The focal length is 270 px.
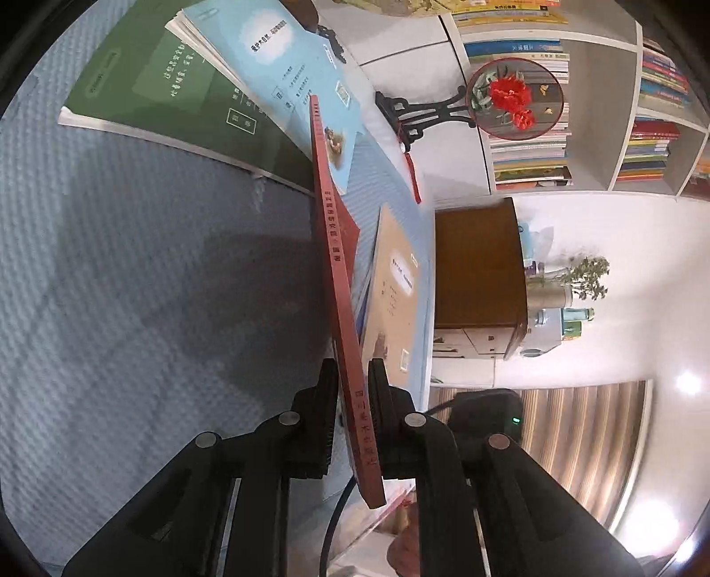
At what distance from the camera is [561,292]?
70.6cm

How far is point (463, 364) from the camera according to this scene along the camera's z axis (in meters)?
1.782

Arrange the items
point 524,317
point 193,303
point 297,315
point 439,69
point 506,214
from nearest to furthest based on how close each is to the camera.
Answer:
1. point 193,303
2. point 297,315
3. point 439,69
4. point 524,317
5. point 506,214

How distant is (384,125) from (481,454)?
51.2 cm

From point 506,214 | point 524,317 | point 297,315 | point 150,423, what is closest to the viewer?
point 150,423

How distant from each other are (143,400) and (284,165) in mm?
179

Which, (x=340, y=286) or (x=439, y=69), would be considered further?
(x=439, y=69)

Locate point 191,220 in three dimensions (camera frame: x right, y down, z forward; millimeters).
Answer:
(-87, -41, 126)

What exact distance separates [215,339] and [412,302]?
35.0cm

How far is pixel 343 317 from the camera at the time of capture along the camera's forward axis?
94mm

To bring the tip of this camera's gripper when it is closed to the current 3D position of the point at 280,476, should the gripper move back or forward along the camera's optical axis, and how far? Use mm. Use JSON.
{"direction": "back", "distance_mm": 73}

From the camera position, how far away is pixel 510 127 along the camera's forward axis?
40.6cm

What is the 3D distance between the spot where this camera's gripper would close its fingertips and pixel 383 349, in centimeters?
20.9

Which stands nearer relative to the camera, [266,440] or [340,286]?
[266,440]

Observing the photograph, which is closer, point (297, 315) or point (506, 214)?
point (297, 315)

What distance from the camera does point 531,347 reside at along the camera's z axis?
121.1 centimetres

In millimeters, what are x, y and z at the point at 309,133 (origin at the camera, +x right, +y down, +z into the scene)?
(-36, -139, 202)

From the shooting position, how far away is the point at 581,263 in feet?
2.973

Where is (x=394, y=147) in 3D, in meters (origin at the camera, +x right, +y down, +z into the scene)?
(0.082, -0.286, 0.464)

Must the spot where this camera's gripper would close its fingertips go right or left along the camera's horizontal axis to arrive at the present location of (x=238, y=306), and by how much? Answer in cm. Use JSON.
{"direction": "left", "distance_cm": 6.9}

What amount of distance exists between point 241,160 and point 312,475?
0.174 m

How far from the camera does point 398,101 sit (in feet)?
1.355

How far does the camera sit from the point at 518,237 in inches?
24.96

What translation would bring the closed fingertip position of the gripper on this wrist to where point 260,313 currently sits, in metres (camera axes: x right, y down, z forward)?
(-0.060, -0.024, 0.041)

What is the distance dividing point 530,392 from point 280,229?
199.5 centimetres

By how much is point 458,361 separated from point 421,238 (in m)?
1.524

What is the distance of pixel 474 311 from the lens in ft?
2.139
